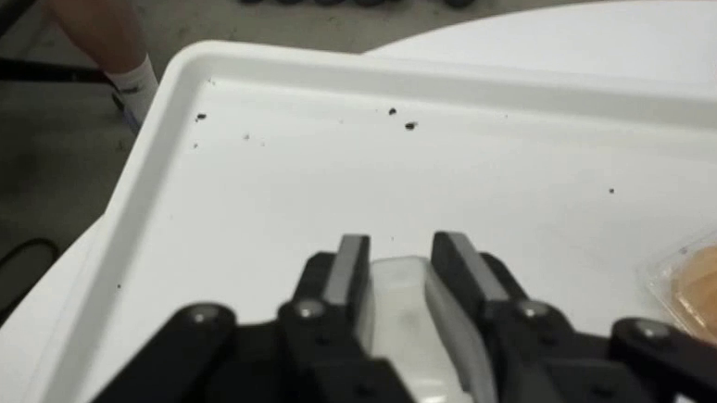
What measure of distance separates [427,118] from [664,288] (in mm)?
175

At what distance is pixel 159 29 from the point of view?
65.43 inches

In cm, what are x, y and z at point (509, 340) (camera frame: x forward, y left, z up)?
(12.0, -2.5, -2.4)

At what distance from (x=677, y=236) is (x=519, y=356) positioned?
332mm

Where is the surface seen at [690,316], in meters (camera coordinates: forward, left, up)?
(0.376, -0.170, -0.060)

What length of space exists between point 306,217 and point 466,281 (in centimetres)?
29.1

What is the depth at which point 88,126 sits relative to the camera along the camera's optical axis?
4.899ft

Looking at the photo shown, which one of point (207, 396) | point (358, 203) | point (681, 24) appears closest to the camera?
point (207, 396)

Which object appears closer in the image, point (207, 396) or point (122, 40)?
point (207, 396)

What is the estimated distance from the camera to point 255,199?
1.457 feet

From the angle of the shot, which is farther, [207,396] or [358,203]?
[358,203]

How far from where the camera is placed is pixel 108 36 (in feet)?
3.502

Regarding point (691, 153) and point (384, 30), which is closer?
point (691, 153)

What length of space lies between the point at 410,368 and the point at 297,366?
4.2cm

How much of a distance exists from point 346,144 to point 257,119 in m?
0.069

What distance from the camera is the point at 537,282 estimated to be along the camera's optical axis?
1.313 feet

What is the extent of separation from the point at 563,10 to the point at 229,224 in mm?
294

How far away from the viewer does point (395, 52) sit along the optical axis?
1.661ft

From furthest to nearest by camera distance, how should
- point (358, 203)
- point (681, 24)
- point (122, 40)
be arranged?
point (122, 40)
point (681, 24)
point (358, 203)

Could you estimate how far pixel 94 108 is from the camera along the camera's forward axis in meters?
1.516

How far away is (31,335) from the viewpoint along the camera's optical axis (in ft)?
1.347

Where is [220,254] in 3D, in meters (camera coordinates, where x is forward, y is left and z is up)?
(0.425, 0.088, -0.034)

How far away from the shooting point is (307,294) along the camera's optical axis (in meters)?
0.136
